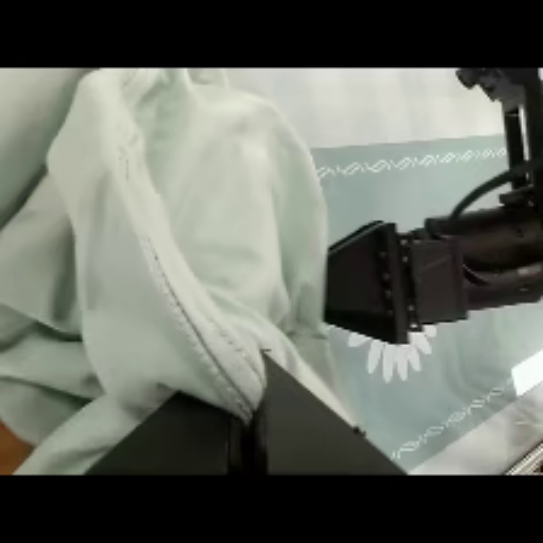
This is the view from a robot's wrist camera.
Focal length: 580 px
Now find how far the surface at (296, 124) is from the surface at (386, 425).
~236 millimeters
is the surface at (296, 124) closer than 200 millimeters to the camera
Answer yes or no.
no
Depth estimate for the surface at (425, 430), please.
~470 millimeters
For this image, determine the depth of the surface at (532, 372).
~577 millimeters
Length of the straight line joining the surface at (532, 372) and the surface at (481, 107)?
~270 millimeters
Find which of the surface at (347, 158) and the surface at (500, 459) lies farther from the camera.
the surface at (500, 459)
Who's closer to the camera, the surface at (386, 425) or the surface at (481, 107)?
the surface at (386, 425)
